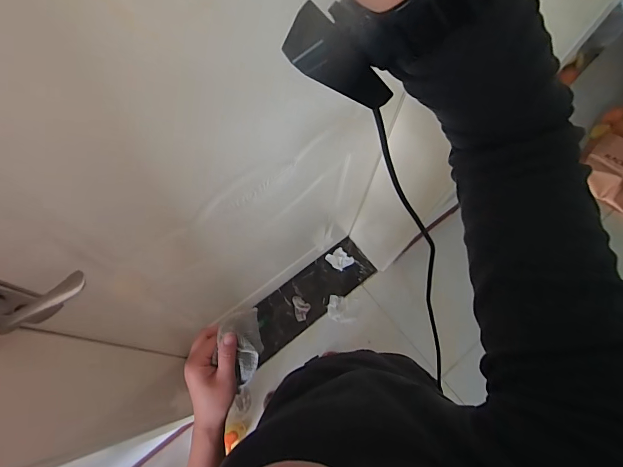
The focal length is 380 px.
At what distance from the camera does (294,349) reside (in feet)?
5.123

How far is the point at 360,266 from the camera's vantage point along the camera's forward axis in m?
1.604

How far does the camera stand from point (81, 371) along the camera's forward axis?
65.7 cm

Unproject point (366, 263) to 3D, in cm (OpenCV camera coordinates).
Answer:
(23.4, 13.0, 160.6)

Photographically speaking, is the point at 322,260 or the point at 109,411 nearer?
the point at 109,411

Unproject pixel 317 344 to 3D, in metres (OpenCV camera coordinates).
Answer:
(0.026, 0.451, 1.534)

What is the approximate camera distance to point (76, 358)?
25.55 inches

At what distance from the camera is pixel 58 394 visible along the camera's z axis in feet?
2.041

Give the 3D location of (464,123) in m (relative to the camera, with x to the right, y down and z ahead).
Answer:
(0.105, -0.075, 0.258)

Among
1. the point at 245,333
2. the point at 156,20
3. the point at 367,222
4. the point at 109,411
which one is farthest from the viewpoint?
the point at 367,222

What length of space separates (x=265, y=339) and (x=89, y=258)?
1069 millimetres

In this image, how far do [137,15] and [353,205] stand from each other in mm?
986

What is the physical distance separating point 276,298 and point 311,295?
14.2 centimetres

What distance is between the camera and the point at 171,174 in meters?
0.576

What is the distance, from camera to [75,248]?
536mm

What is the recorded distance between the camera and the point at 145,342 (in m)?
0.797

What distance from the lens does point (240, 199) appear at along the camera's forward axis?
0.703 meters

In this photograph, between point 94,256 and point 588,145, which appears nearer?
point 94,256

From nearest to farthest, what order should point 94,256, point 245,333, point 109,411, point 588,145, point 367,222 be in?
point 245,333, point 94,256, point 109,411, point 367,222, point 588,145

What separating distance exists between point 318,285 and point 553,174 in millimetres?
1349

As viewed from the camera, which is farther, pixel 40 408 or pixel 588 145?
pixel 588 145

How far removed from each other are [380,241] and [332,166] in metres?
0.693

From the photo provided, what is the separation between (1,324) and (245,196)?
1.310 ft
